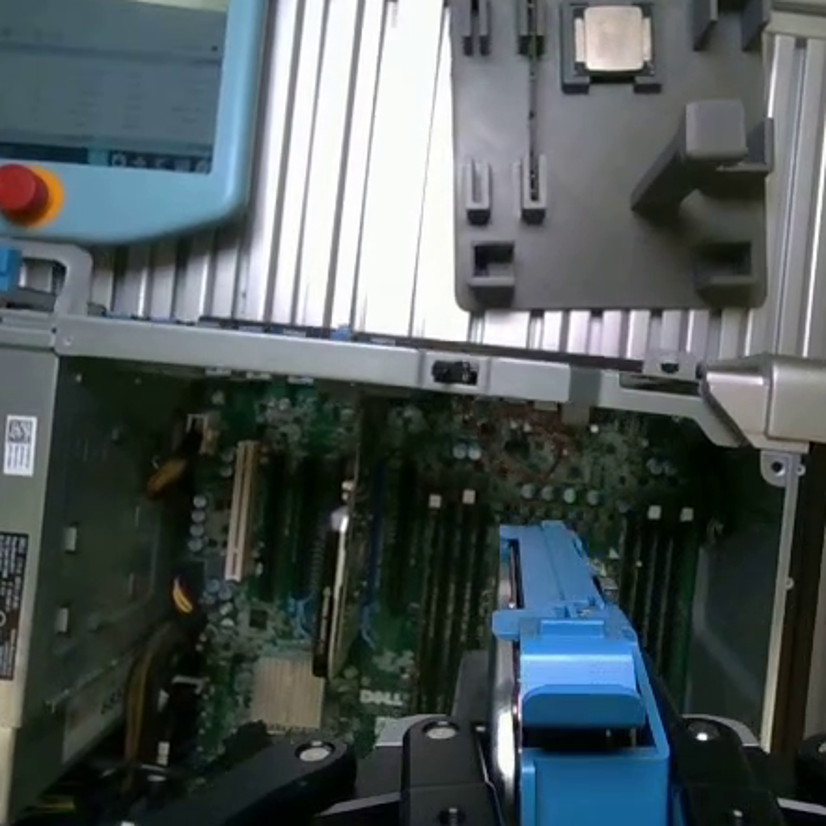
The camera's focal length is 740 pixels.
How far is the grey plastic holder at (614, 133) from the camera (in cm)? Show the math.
Real size ≈ 19.9 cm
Opposite edges: (455, 144), (772, 138)
Apparent size = √((772 - 455)² + (144 - 138)²) = 317 px
Distance = focal length · real size / apparent size = 740 · 19.9 / 317 = 46.5 cm
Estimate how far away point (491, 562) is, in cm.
46.6
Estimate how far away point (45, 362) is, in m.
0.32
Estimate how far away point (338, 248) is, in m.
0.48
